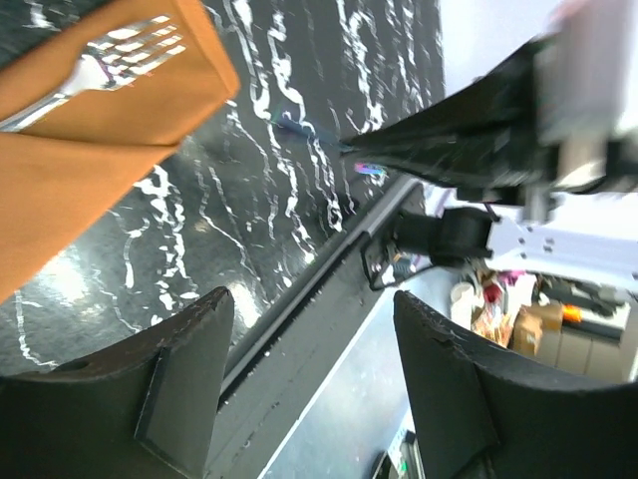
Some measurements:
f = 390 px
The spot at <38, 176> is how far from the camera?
Around 203 millimeters.
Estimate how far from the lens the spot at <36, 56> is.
Around 204 millimeters.
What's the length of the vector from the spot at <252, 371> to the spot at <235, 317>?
Around 68 millimeters.
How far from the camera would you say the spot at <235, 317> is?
Around 367 millimeters.
